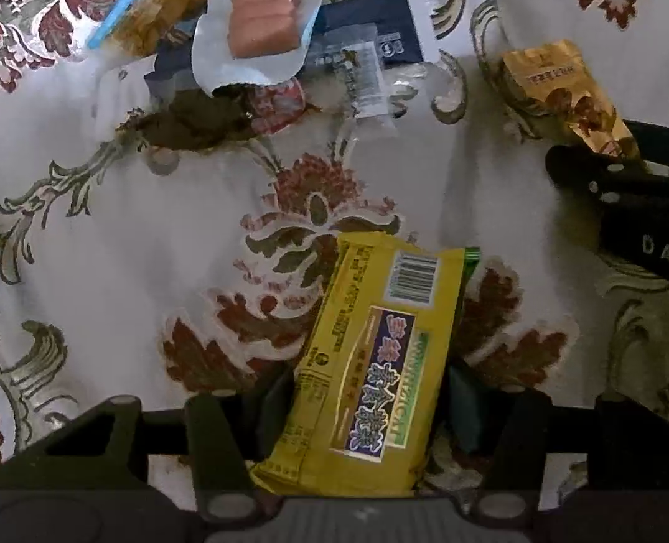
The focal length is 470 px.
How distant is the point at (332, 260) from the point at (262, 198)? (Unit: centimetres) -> approx. 4.4 centimetres
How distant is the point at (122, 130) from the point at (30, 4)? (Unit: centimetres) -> approx. 11.3 centimetres
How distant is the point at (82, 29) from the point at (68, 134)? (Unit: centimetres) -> approx. 6.8 centimetres
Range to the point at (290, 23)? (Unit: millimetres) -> approx. 178 millimetres
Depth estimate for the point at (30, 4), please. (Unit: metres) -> approx. 0.189 metres
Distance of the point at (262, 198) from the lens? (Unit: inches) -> approx. 8.2 inches
